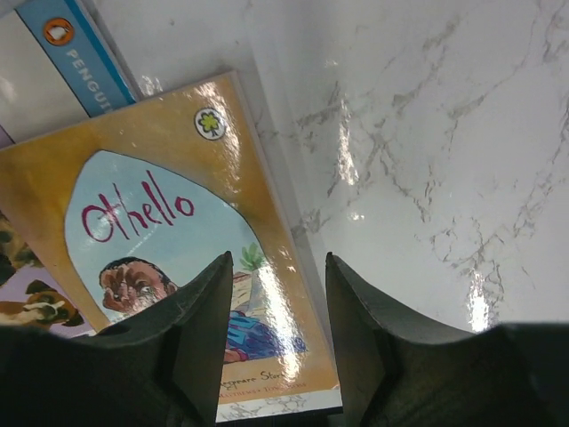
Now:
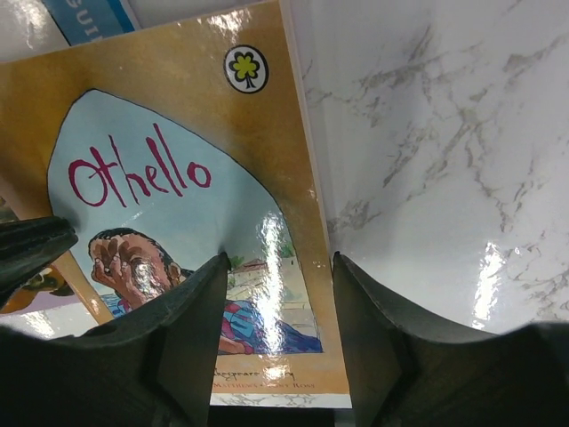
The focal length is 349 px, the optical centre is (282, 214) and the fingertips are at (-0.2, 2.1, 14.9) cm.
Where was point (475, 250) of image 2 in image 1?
[407, 239]
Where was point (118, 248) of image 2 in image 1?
[124, 275]
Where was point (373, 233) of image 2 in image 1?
[328, 234]
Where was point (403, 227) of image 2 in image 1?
[349, 227]
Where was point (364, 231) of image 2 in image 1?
[320, 234]
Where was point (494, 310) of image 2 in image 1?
[437, 288]
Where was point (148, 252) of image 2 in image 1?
[149, 275]
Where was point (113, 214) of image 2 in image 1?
[119, 247]
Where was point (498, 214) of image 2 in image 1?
[417, 208]
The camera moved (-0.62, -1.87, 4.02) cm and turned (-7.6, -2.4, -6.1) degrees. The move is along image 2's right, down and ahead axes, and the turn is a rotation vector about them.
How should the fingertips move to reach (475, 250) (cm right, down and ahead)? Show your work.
Match in image 1: (407, 239)
Lens distortion: small
Corrected for the turn = (407, 239) rotated by (7.6, 2.4, 6.1) degrees = (422, 207)
Shift in x = 422 - 475 = -53 px
Pixels from centre = 422 - 282 = 140 px
Depth = (focal length · move right - pixels from centre · move ahead) / shift = (349 · (-0.62) - 140 · 4.02) / (-53) = (-216.38 - 562.8) / (-53) = -779.18 / (-53) = 14.7 cm
Right of the camera = (x - centre x) · depth / focal length = (475 - 282) · 14.7 / 349 = 8.1 cm
Down from the camera = (y - centre y) · depth / focal length = (250 - 214) · 14.7 / 349 = 1.5 cm
Offset = (right, down, depth) - fingertips = (8.1, 1.5, 14.7) - (-0.2, 2.1, 14.9) = (8.3, -0.6, -0.2) cm
If I closed now, would that point be between the fingertips? no
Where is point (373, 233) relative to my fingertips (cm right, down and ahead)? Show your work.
Match in image 1: (328, 234)
Lens distortion: small
Corrected for the turn = (328, 234) rotated by (7.6, 2.4, 6.1) degrees = (343, 193)
Shift in y = 193 - 233 = -40 px
Pixels from centre = 193 - 214 = -21 px
Depth = (focal length · move down - pixels from centre · move ahead) / shift = (349 · (-1.87) - (-21) · 4.02) / (-40) = (-652.63 - (-84.42)) / (-40) = -568.21 / (-40) = 14.2 cm
Right of the camera = (x - centre x) · depth / focal length = (373 - 282) · 14.2 / 349 = 3.7 cm
Down from the camera = (y - centre y) · depth / focal length = (233 - 214) · 14.2 / 349 = 0.8 cm
Offset = (right, down, depth) - fingertips = (3.7, 0.8, 14.2) - (-0.2, 2.1, 14.9) = (3.9, -1.3, -0.7) cm
If I closed now, would that point be between the fingertips? maybe
